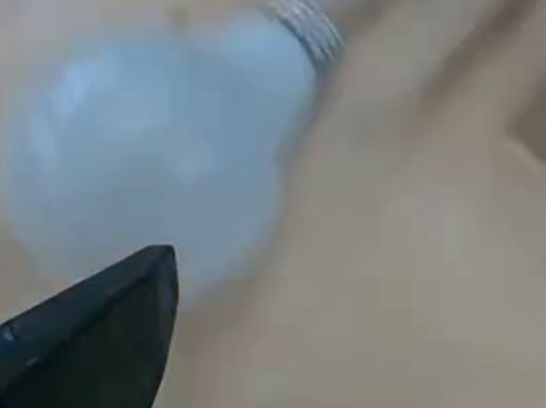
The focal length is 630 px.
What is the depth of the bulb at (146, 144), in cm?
18.6
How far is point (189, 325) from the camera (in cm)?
15.7
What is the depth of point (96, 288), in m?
0.087
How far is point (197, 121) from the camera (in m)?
0.193
